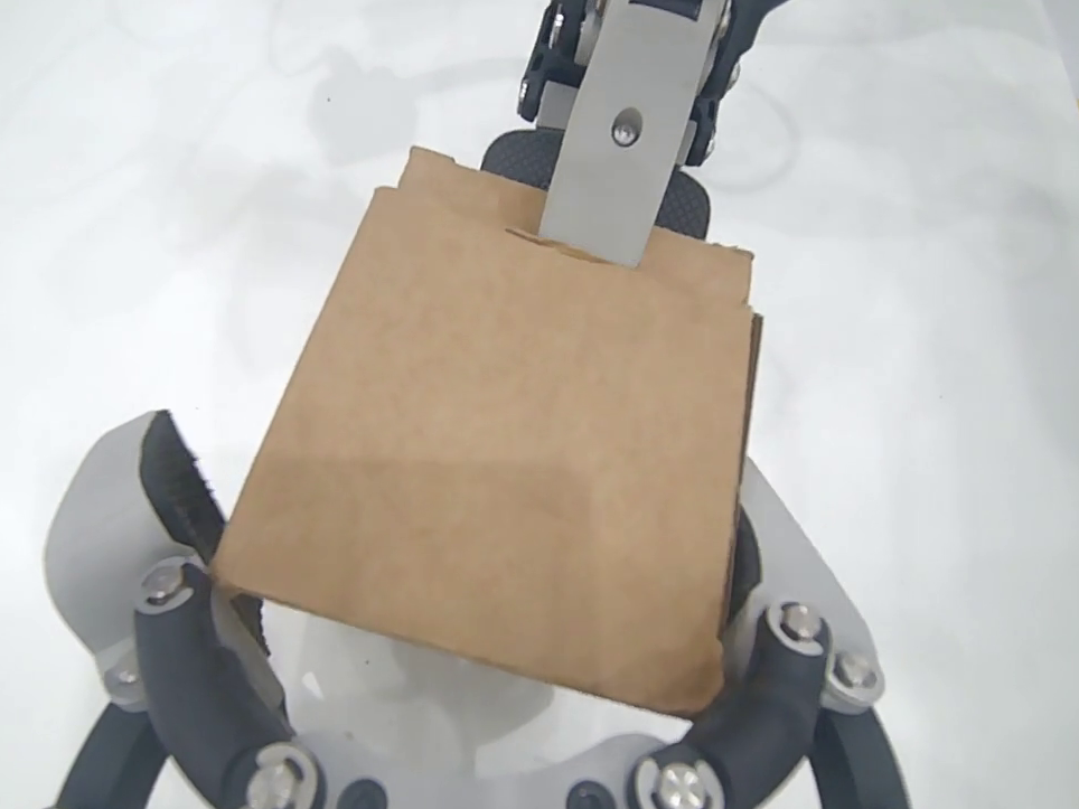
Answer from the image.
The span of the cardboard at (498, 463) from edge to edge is 0.082 meters.
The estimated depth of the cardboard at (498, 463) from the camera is 0.092 meters.
